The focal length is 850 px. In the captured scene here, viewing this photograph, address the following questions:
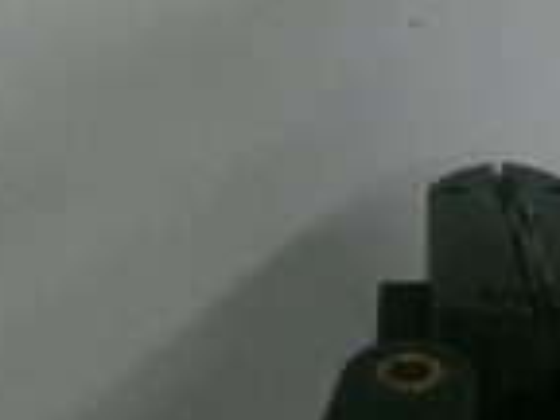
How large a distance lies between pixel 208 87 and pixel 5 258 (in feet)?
0.13

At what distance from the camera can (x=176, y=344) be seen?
0.419 feet

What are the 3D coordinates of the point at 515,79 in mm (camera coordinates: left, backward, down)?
(-38, -131, -21)

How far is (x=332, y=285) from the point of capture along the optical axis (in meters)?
0.13

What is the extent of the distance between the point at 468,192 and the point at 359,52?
0.153 ft

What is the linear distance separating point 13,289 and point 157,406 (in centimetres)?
2.8

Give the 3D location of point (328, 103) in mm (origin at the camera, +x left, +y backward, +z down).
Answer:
(-8, -135, -17)

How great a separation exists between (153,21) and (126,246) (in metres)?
0.04

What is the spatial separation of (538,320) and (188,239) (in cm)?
6.8

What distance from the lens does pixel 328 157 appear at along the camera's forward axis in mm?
132

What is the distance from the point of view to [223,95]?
0.451 feet

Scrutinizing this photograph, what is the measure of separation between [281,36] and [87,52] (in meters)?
0.03

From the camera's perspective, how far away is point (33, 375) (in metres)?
0.13

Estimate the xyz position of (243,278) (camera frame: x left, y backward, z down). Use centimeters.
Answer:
(0.5, -12.9, 1.0)

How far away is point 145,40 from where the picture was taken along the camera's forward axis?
0.465 feet

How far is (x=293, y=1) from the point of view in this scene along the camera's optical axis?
140mm

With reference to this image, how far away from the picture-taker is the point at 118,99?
0.14 m

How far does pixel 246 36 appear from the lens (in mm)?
140
